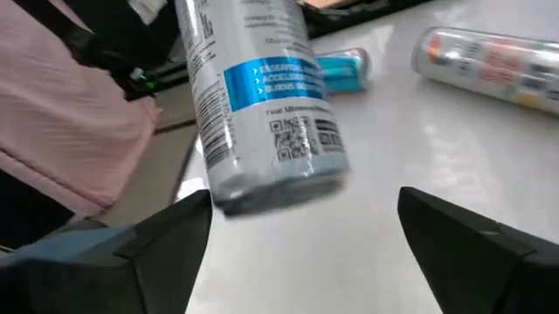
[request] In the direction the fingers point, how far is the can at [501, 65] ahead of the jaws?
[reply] 17.4 cm
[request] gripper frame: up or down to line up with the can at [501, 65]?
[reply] Up
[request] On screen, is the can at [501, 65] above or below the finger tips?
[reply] Above
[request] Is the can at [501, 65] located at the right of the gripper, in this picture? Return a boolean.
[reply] True
